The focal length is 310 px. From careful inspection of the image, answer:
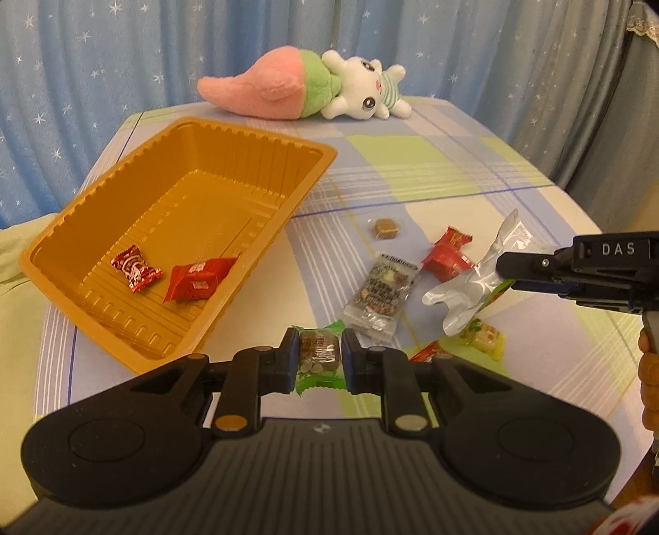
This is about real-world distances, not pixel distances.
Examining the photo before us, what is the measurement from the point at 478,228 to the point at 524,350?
0.547ft

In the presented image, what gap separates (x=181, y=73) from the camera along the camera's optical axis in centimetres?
54.6

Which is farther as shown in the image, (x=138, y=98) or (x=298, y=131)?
(x=138, y=98)

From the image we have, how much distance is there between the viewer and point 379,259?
0.27 meters

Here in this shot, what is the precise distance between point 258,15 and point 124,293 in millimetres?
694

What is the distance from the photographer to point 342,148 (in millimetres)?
435

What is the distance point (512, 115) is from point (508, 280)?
3.042ft

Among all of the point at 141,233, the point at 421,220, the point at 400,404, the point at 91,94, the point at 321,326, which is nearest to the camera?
the point at 400,404

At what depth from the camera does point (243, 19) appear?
53.8cm

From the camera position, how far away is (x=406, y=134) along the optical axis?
1.633ft

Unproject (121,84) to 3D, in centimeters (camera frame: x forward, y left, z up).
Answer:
(50.2, 45.5, 40.3)

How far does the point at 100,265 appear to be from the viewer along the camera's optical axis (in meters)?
0.26

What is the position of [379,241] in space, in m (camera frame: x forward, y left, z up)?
(0.315, -0.059, 0.020)

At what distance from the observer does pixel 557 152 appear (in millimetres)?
991

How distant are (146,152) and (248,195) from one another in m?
0.13

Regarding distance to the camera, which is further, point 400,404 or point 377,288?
point 377,288

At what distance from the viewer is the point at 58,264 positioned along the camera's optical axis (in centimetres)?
21.2

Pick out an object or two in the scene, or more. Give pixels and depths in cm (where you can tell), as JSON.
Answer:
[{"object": "orange tray", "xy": [263, 255]}, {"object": "green-wrapped snack bar", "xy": [319, 362], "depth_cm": 13.4}, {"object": "yellow candy", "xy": [484, 343], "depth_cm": 23.0}, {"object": "red packet", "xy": [446, 257], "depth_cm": 26.6}, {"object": "clear nut packet", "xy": [382, 294]}, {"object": "small brown cube", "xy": [386, 227], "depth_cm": 31.6}]
